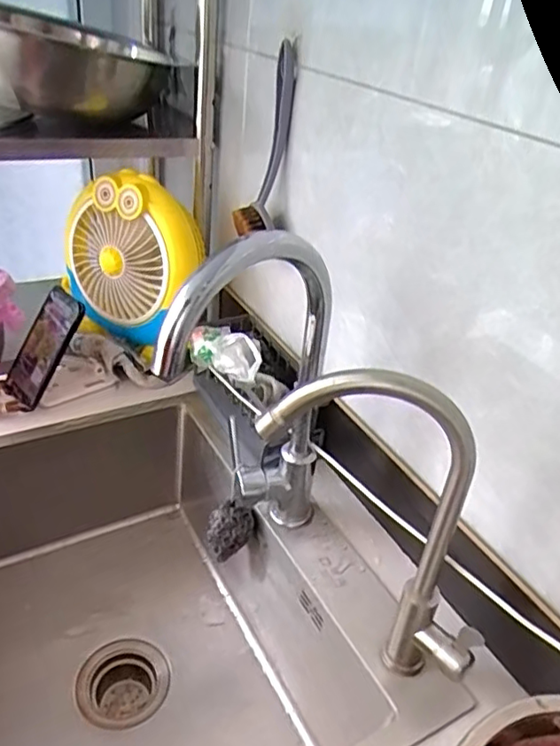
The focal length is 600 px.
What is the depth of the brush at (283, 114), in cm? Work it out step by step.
Edges: (286, 37), (249, 234)
Real span across the line of sight ≈ 24.5 cm
Span in pixels = √((286 - 249)² + (234 - 37)²) = 200 px
Distance from the camera = focal length × real span / span in pixels = 600 × 24.5 / 200 = 73.5 cm
